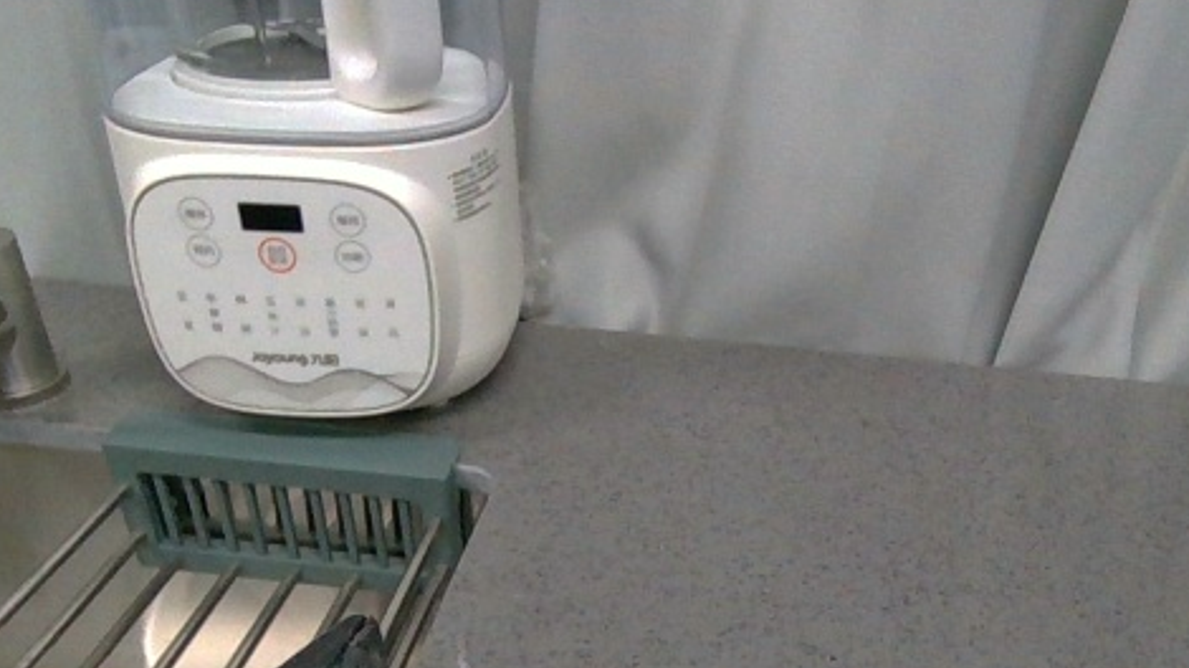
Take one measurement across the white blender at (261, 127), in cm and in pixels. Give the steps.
True size ≈ 19.9 cm
Opposite edges: (111, 144), (508, 100)
Size in the image = √((508 − 111)² + (144 − 100)²) = 399 px
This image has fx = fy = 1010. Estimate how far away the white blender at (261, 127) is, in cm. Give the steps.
Depth = focal length × true size ÷ size in the image = 1010 × 19.9 ÷ 399 = 50.4 cm
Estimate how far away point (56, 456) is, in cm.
59.0
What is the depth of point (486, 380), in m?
0.644
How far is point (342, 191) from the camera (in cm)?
48.5
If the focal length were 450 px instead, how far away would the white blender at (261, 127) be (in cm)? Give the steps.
Depth = focal length × true size ÷ size in the image = 450 × 19.9 ÷ 399 = 22.4 cm
